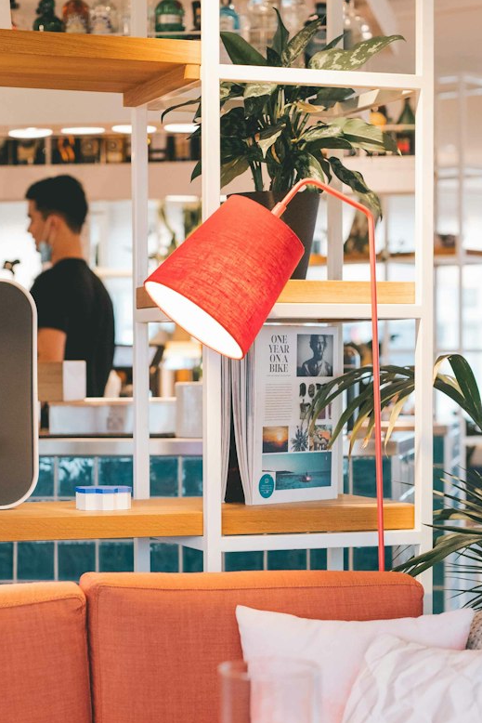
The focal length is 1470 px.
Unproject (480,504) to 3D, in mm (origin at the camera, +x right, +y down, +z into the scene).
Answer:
(475, 282, 2898)

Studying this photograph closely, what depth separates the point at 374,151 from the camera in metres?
2.92

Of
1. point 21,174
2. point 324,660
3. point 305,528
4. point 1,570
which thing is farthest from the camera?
point 21,174

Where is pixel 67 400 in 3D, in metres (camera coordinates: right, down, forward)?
(-0.59, 0.13, 4.98)

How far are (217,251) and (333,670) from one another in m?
0.69

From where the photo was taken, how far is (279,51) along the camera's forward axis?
9.61 feet

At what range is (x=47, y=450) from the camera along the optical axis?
3598mm

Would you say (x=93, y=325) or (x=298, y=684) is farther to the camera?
(x=93, y=325)

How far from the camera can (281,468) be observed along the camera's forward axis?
290 cm

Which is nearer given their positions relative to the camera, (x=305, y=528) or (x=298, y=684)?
(x=298, y=684)

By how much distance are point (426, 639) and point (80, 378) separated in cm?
262

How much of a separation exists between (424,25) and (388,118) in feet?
13.8

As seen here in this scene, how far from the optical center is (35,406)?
2.74 meters

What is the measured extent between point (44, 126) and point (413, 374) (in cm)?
307

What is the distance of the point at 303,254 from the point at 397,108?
4.48 m

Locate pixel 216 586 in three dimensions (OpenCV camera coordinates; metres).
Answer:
(-0.04, 0.38, 2.47)

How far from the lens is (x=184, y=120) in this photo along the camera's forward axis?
10.6ft

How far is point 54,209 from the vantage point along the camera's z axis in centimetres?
503

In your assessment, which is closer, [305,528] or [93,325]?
[305,528]

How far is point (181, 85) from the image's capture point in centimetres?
284

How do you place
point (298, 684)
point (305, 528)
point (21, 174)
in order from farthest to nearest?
point (21, 174)
point (305, 528)
point (298, 684)

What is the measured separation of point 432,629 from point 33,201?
3110mm

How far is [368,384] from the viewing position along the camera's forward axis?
10.2 feet
